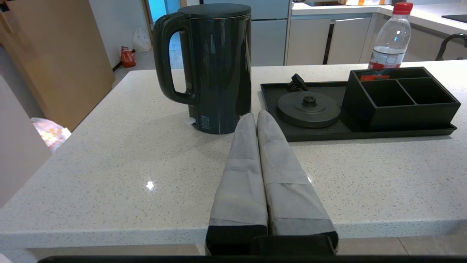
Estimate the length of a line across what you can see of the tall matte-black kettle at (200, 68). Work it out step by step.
Physical span ≈ 17.2 cm
Endpoints: (155, 68), (250, 69)
Apparent span = sqrt((250 - 155)^2 + (69 - 68)^2) = 95 px
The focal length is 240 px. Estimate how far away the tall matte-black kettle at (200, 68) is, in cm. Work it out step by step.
Distance = focal length * physical span / apparent span = 240 * 17.2 / 95 = 43.5 cm
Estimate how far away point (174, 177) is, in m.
0.397
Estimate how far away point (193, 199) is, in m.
0.360
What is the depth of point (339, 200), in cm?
35.4
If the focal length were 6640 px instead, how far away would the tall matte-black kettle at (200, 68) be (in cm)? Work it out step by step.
Distance = focal length * physical span / apparent span = 6640 * 17.2 / 95 = 1202.2 cm
